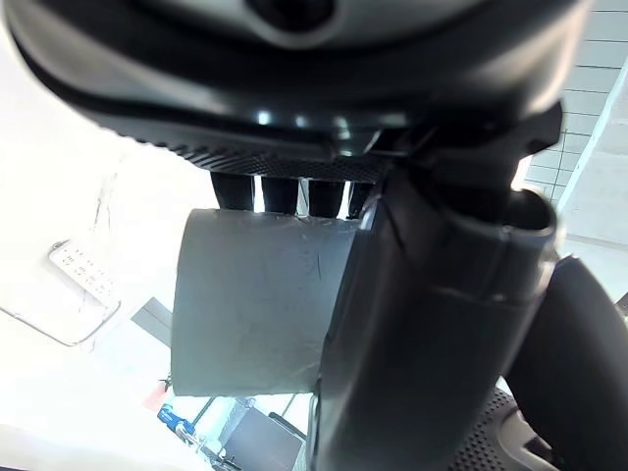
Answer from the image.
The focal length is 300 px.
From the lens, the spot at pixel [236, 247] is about 92 millimeters away.
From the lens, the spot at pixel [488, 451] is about 86 millimeters away.
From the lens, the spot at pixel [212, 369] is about 89 millimeters away.
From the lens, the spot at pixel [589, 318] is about 81 millimeters away.
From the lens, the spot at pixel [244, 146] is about 61 millimeters away.
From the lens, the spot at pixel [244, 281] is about 91 millimeters away.
